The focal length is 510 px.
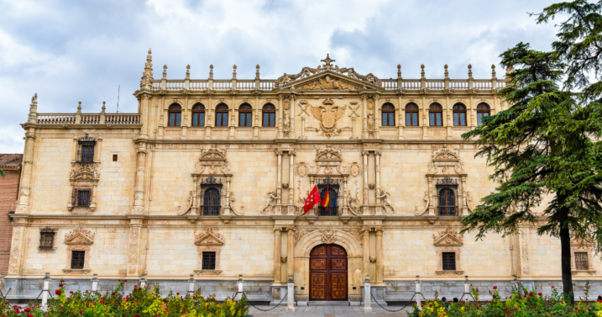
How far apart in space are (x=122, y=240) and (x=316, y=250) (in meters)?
12.2

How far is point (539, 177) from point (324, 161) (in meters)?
14.2

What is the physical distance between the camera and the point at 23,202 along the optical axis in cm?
3271

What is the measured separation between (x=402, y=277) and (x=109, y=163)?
786 inches

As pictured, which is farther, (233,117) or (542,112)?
(233,117)

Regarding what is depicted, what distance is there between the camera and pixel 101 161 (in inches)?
1318

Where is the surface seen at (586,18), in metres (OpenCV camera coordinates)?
(10.28, -5.05, 17.77)

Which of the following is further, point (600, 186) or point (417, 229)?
point (417, 229)

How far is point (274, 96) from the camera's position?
3375cm

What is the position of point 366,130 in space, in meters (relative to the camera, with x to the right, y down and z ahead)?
(4.23, -1.79, 32.59)

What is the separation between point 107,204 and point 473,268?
76.5 feet

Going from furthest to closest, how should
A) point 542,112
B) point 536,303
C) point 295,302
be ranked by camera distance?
point 295,302 → point 542,112 → point 536,303

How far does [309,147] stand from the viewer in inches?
1297

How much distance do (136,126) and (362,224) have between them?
15.9m

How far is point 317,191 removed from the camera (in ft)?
102

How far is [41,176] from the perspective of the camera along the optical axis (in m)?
33.5

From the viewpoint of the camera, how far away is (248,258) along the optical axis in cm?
3172

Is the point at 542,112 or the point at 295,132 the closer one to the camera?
the point at 542,112

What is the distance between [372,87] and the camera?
33.1 meters

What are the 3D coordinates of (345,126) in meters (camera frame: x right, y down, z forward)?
(2.92, -2.09, 33.15)

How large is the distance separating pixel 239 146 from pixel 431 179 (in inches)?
491

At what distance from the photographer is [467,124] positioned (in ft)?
107

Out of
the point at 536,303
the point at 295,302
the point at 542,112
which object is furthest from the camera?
the point at 295,302
